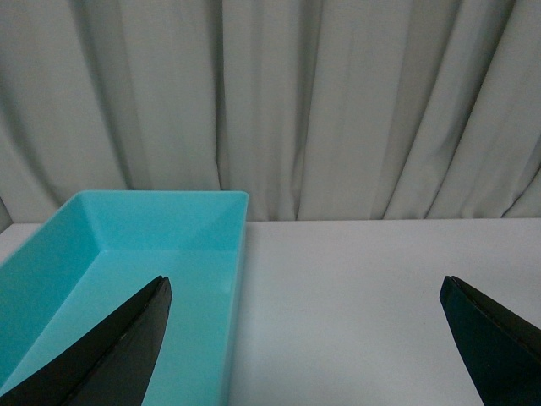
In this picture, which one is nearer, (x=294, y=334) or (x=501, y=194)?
(x=294, y=334)

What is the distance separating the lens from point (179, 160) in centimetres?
51.1

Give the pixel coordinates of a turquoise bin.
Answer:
(51, 254)

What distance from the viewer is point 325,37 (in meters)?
0.42

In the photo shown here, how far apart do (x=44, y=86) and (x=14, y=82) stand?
0.133ft

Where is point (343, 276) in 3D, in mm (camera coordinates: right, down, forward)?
(104, 97, 481)

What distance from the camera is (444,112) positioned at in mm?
482

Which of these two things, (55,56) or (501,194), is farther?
(501,194)

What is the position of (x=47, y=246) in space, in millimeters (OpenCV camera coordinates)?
(-270, 47, 406)

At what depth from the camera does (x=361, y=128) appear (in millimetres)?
486

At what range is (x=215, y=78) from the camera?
45.4 cm

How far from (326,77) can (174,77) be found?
7.85 inches

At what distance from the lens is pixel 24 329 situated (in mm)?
364

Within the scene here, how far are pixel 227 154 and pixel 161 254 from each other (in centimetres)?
18.1

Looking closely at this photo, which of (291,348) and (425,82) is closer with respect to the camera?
(291,348)

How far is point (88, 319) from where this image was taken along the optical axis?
40.7cm

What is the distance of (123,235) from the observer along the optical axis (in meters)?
0.50

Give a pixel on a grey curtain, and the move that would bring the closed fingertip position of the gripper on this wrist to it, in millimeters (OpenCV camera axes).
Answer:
(338, 101), offset (84, -166, 359)

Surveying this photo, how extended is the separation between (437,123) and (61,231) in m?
0.54
